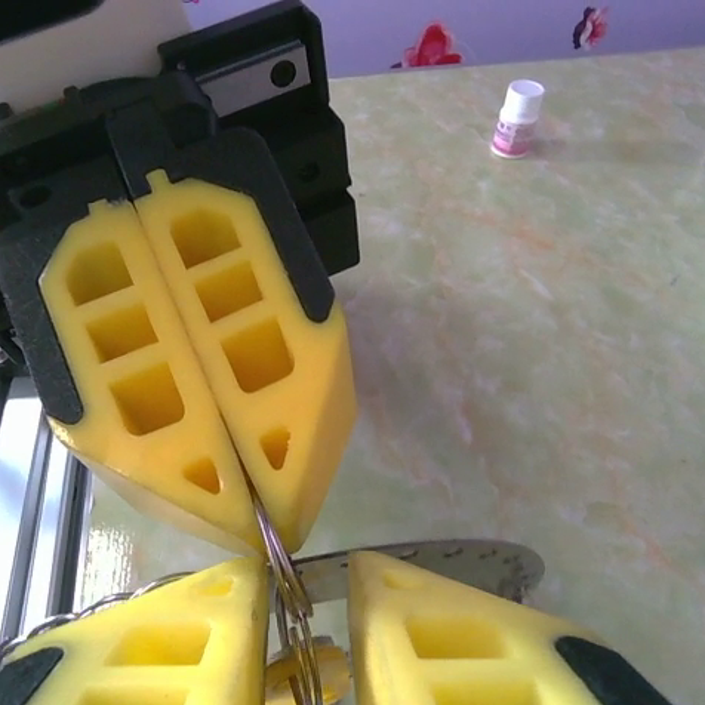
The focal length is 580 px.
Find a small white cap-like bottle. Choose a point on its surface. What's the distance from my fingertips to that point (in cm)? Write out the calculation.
Where the fingertips would meet: at (308, 582), depth ≈ 9.3 cm
Small white cap-like bottle: at (519, 114), depth ≈ 42.6 cm
Ahead = object depth - fingertip depth = 42.6 - 9.3 = 33.3 cm
Right of the fingertips ≈ 16.3 cm
Down from the fingertips ≈ -21.6 cm
Total distance = √(ahead² + right² + down²) = √(33.3² + 16.3² + (-21.6)²) = 42.9 cm
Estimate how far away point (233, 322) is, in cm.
9.4
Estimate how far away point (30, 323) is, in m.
0.10
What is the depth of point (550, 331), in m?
0.34
